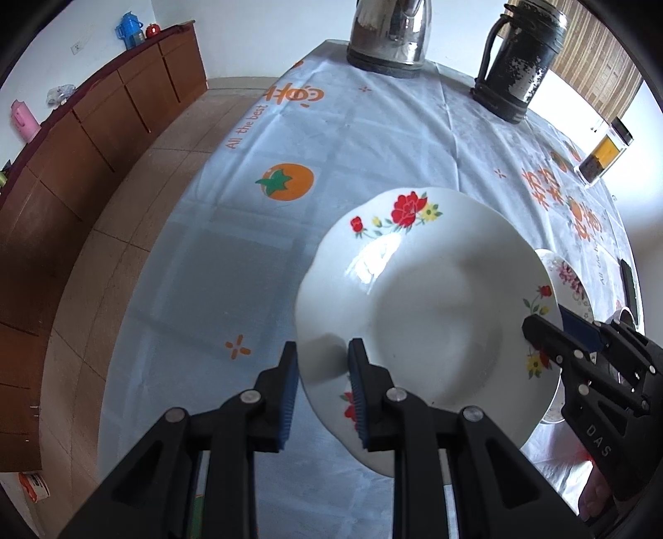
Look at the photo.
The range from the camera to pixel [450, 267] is 159 mm.
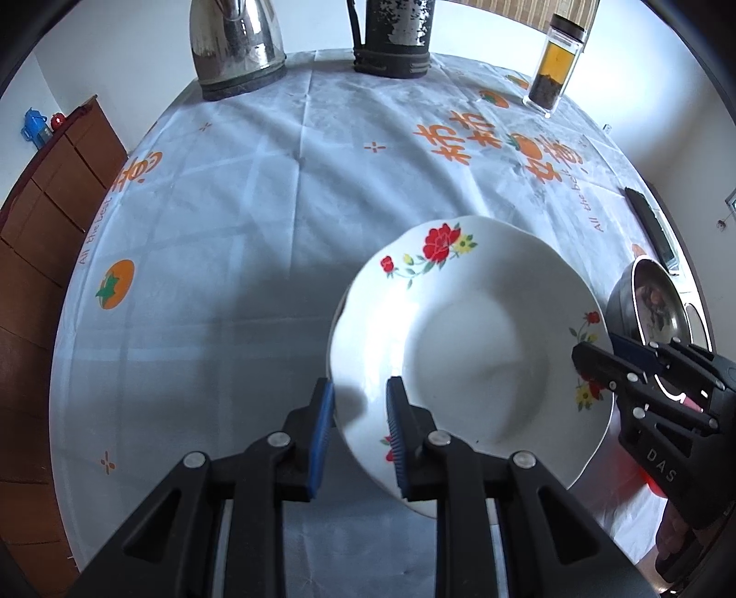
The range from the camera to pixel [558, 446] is 124 mm.
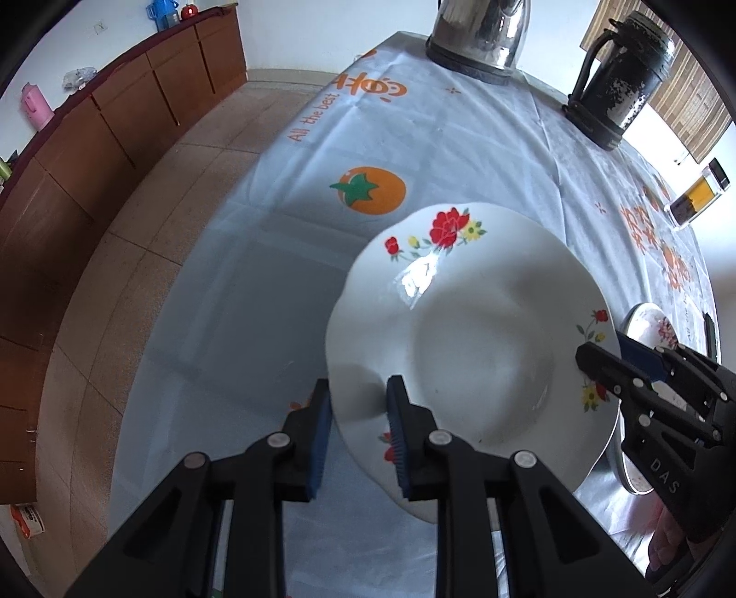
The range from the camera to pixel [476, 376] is 145 mm.
